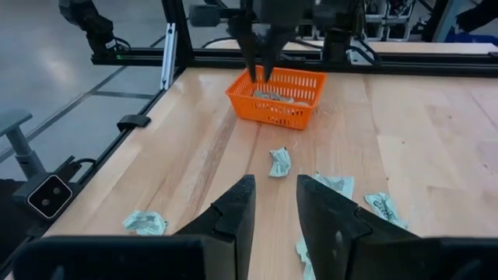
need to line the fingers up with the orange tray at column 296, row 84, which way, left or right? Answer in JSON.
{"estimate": "right"}
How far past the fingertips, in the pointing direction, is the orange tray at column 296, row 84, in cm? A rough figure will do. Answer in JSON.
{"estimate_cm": 39}
